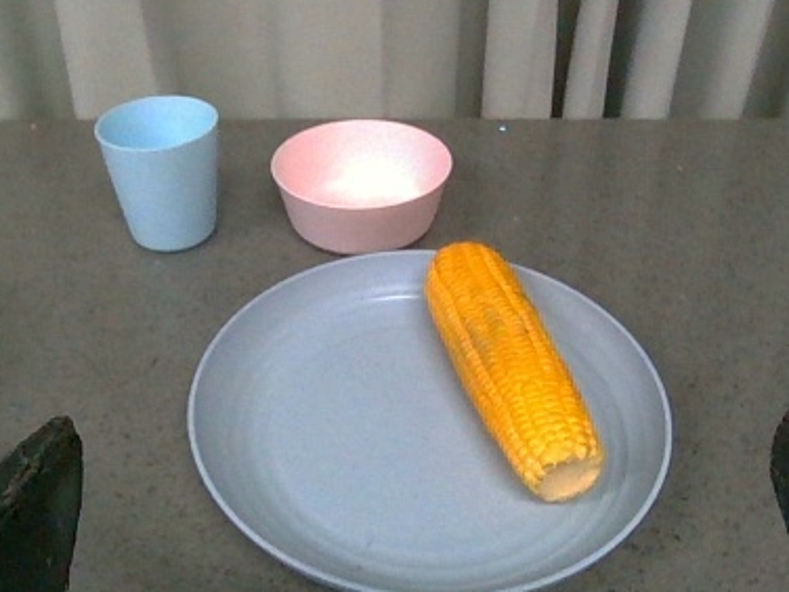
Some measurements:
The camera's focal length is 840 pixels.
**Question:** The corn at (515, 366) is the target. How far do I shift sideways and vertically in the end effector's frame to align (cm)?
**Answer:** Aligning the claw with the corn at (515, 366) in gripper coordinates takes 6.5 centimetres to the right and 16.9 centimetres down.

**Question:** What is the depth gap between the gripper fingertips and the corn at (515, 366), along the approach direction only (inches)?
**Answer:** To be level with the corn at (515, 366), the gripper must still advance 9.1 inches.

